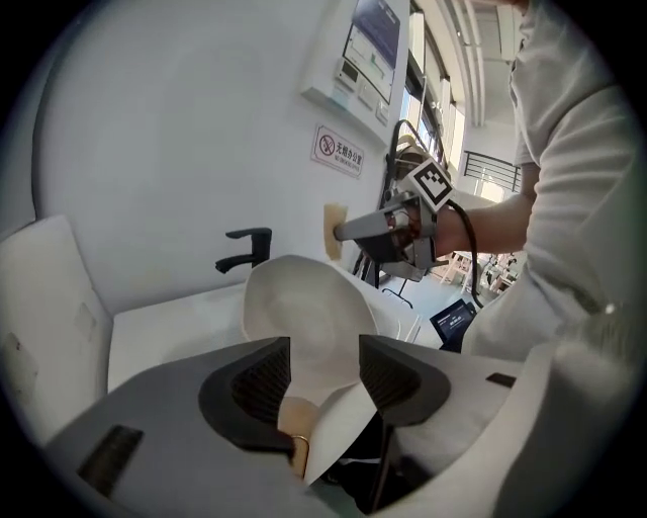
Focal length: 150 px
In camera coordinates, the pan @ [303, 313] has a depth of 38.5 centimeters.
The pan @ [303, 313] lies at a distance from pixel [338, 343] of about 11.7 centimeters.
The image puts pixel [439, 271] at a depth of 260.3 centimeters.
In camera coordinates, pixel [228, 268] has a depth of 28.0 centimeters.
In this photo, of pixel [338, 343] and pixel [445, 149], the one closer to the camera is pixel [338, 343].
